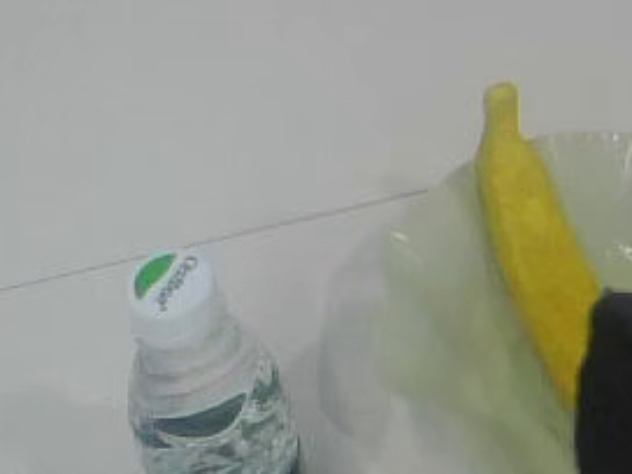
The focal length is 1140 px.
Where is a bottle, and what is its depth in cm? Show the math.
Position in the image: (207, 405)
Endpoints: (142, 453), (289, 408)
Size in pixels = √((289 − 142)² + (453 − 408)²) = 154 px
Actual size ≈ 5.6 cm
Depth = focal length × actual size / size in pixels = 1140 × 5.6 / 154 = 41.5 cm
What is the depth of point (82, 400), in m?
0.57
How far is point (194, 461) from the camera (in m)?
0.41
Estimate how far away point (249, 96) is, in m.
0.74
